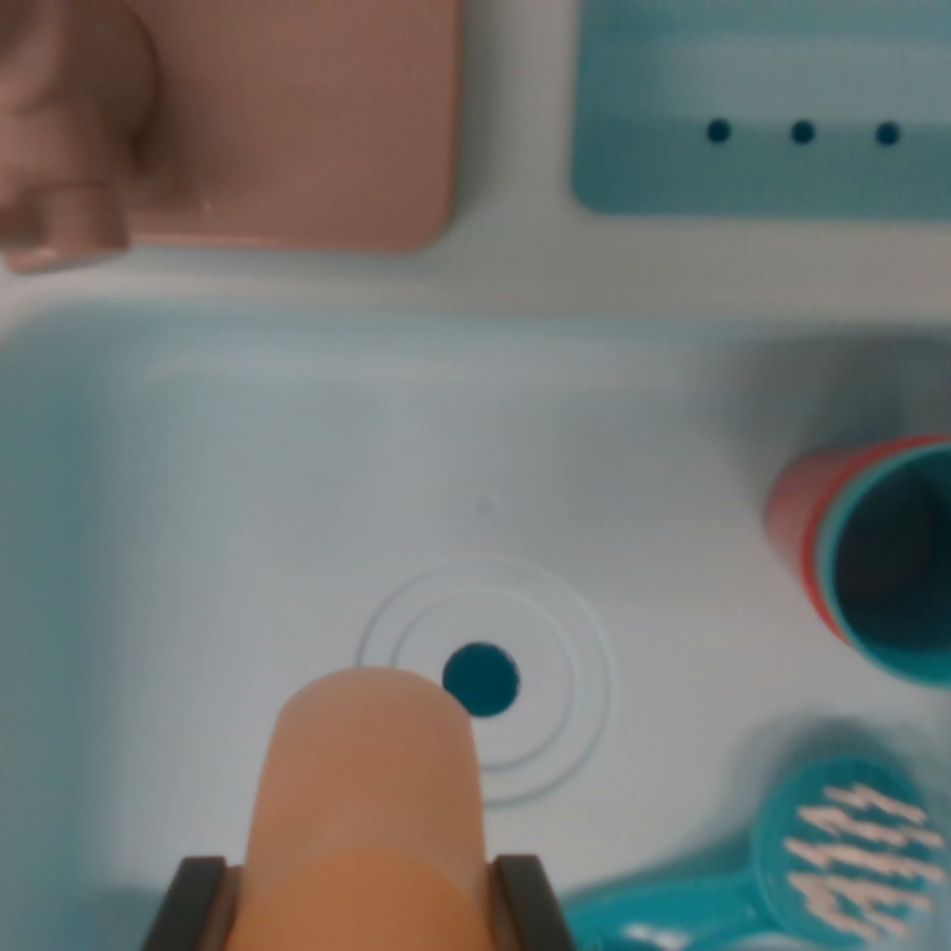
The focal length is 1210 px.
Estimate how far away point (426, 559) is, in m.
0.279
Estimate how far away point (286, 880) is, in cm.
12.2
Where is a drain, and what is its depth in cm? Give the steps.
Position in the image: (500, 633)
Opposite edges: (423, 577), (587, 759)
Apparent size = sqrt((587 - 423)^2 + (759 - 577)^2) = 245 px
True size: about 5.7 cm
Depth = focal length * true size / apparent size = 1210 * 5.7 / 245 = 28.2 cm
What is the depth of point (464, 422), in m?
0.274
